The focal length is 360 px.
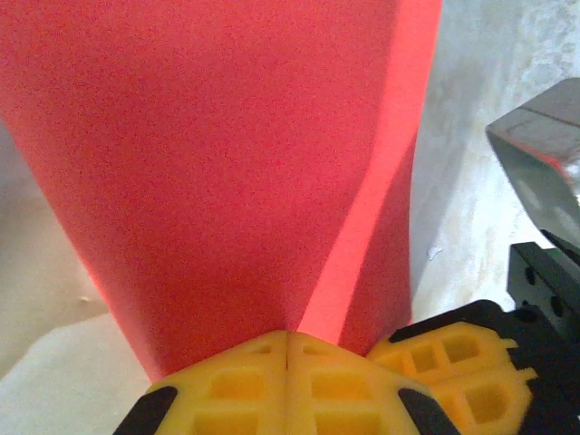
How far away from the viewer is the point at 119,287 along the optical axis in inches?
2.64

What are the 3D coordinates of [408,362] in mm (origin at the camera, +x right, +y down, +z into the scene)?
(42, 48, 119)

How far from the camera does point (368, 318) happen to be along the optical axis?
125mm

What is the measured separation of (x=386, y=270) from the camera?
0.417ft

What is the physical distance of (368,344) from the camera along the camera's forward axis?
0.423 feet

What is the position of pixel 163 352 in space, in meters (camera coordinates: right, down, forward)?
(-0.025, 0.027, 0.074)

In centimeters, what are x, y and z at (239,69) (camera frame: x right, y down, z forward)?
(-0.9, -3.2, 7.5)

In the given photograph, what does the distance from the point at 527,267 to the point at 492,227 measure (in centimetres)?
10.6

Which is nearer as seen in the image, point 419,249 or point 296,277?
point 296,277

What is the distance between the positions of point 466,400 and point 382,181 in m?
0.068

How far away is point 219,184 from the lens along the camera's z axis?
76 millimetres

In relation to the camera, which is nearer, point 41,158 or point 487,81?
point 41,158

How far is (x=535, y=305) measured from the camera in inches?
4.57

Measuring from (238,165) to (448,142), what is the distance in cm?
12.1

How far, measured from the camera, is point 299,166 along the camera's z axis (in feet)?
0.298

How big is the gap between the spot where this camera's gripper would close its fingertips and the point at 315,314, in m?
0.015

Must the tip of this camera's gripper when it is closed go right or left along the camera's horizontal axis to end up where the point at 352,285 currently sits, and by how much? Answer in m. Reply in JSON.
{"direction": "right", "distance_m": 0.021}

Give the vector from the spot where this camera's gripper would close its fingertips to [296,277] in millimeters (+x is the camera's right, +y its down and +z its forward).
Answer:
(3, -19, 2)

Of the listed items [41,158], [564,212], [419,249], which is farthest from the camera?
[419,249]

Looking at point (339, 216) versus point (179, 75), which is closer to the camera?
point (179, 75)

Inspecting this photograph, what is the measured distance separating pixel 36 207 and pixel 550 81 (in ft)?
1.147

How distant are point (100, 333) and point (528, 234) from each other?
1.073ft

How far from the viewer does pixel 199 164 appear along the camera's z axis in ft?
0.236

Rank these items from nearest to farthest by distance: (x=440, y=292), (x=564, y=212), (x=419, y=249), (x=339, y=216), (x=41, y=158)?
(x=41, y=158) < (x=564, y=212) < (x=339, y=216) < (x=419, y=249) < (x=440, y=292)

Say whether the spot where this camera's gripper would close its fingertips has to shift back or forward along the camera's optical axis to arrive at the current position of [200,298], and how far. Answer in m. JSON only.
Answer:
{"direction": "back", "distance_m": 0.017}

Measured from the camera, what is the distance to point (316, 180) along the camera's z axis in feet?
0.315

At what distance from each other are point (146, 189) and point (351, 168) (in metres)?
0.060
